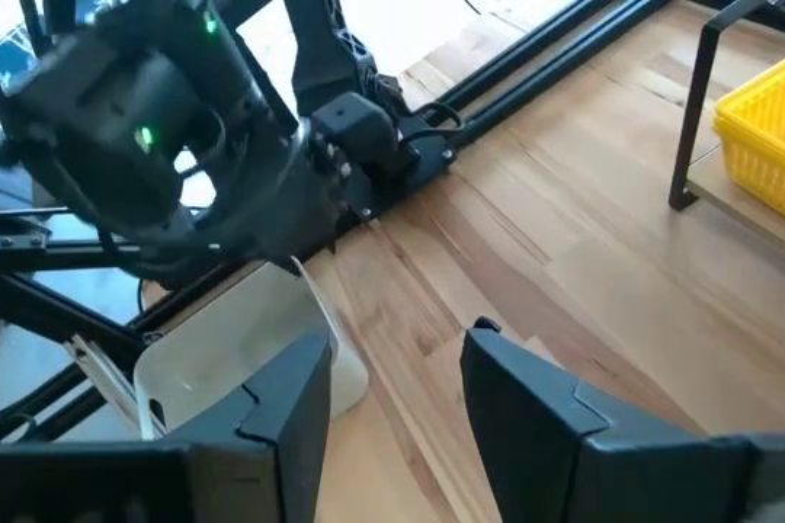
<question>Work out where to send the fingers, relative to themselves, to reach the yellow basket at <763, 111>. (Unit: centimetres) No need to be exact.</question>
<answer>Right 29 centimetres, then up 4 centimetres, then forward 27 centimetres.</answer>
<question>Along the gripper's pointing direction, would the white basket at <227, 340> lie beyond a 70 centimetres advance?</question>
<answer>Nope.</answer>
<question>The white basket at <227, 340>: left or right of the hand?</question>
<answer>Left.</answer>
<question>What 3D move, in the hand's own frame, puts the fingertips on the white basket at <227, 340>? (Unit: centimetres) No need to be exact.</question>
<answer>Left 15 centimetres, then down 20 centimetres, then forward 35 centimetres.</answer>
